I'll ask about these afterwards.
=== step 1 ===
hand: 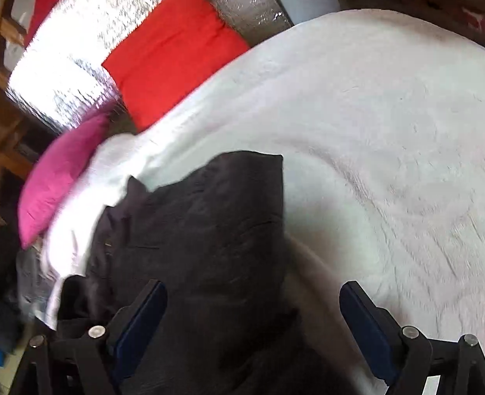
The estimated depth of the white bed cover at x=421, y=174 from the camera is 134 millimetres.
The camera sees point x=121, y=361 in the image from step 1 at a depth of 58 millimetres.
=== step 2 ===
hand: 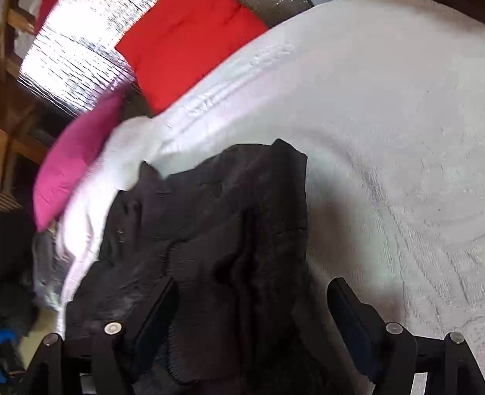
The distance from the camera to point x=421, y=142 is 130 millimetres.
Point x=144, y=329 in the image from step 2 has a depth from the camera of 71 millimetres.
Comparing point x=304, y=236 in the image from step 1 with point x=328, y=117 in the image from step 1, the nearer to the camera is point x=304, y=236 in the image from step 1.
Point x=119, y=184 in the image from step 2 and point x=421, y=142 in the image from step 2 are 534 millimetres apart.
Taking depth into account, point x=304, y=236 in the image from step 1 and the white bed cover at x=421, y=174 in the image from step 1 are 99 millimetres apart.
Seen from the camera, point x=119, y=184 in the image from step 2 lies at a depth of 485 millimetres.
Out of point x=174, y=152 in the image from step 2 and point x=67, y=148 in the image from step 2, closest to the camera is point x=174, y=152 in the image from step 2.
